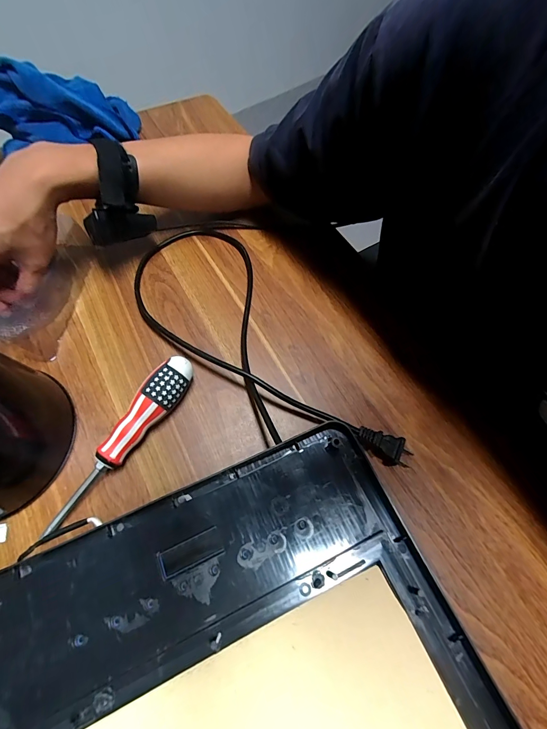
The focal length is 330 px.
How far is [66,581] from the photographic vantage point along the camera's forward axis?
0.677 feet

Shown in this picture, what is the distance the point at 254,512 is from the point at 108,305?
28.6 centimetres

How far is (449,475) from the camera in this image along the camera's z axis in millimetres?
315

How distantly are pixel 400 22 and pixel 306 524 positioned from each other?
329mm

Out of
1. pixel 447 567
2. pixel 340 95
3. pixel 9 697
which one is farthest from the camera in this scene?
pixel 447 567

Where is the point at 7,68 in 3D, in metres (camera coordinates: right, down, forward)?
(-0.348, -0.386, 0.414)

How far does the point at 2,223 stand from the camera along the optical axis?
28.3cm

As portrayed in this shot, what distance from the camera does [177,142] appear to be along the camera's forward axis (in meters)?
0.350

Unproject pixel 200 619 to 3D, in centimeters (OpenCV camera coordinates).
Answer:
(-4.5, 15.8, 20.2)

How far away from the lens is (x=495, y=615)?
268mm

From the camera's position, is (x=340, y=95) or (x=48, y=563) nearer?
(x=48, y=563)

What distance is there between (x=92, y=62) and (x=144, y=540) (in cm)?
61.1

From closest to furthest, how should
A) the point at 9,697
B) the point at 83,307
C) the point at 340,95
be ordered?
the point at 9,697 → the point at 340,95 → the point at 83,307

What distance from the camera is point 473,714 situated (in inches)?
7.48

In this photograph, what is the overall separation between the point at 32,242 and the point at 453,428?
0.449 m

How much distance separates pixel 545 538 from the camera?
0.301 metres

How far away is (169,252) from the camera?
414 mm

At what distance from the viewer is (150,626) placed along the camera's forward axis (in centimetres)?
19.9

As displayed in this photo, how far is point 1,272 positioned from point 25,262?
0.194 feet

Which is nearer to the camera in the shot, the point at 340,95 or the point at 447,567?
the point at 340,95

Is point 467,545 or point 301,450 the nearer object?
point 301,450

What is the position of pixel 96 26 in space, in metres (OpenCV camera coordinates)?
(-0.214, -0.408, 0.386)

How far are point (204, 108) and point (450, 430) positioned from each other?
2.142 feet
